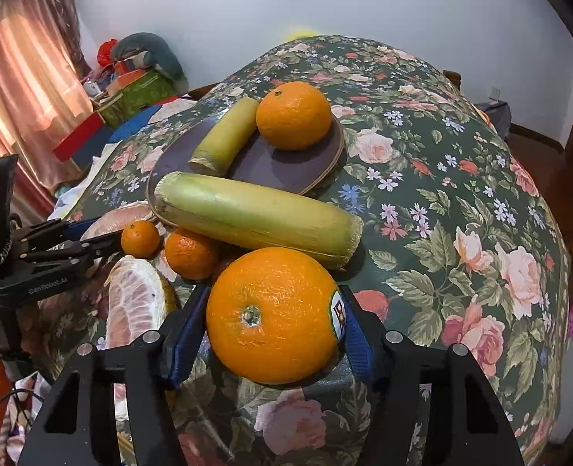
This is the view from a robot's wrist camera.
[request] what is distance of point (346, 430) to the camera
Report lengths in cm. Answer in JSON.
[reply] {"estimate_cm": 8.0}
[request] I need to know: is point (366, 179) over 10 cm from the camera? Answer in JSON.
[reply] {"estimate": true}
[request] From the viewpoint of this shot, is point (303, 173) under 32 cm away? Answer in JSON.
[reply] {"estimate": true}
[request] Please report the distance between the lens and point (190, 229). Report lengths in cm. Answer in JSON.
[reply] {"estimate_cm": 12.7}
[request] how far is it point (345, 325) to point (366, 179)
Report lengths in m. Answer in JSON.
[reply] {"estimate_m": 0.115}
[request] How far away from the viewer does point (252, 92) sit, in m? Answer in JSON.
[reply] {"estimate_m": 0.387}
